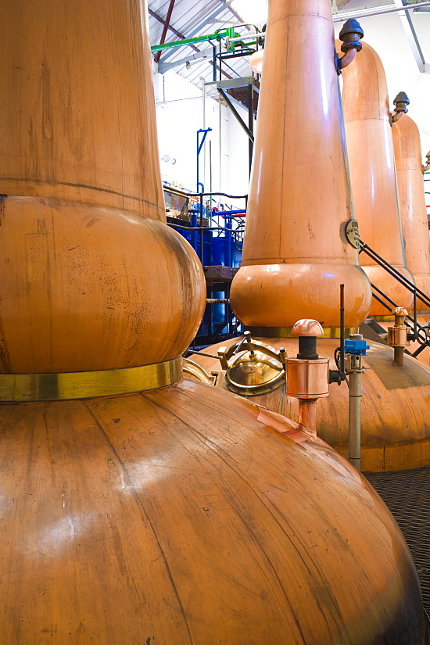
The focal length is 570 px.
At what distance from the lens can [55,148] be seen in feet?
3.73

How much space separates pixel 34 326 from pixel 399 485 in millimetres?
2562

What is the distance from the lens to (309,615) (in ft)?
3.04

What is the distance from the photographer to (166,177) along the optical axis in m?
15.7

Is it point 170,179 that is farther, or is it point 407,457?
point 170,179

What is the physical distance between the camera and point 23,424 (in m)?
1.02

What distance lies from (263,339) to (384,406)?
2.61ft

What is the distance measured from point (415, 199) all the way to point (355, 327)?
451cm

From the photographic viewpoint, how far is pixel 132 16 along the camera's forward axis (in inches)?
51.5

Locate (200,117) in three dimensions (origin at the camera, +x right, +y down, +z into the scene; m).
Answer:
(-0.44, -6.20, 17.34)

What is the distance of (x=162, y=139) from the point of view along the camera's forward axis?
15370mm

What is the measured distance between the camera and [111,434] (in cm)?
104

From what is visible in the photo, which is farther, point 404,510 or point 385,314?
point 385,314

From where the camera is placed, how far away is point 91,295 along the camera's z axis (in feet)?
3.56

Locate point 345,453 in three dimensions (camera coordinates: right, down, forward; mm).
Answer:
(706, 709, 3077)

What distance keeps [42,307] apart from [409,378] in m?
2.94

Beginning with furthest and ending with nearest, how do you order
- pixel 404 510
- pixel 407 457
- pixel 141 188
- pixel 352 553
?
pixel 407 457
pixel 404 510
pixel 141 188
pixel 352 553

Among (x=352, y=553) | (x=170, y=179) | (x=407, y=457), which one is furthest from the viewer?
(x=170, y=179)

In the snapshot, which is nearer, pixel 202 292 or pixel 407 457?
pixel 202 292

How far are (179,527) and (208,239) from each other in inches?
295

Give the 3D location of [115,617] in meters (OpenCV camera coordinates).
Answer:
(-0.14, 0.41, 0.78)

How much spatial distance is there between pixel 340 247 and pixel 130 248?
237 cm

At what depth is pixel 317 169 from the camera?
3.26m
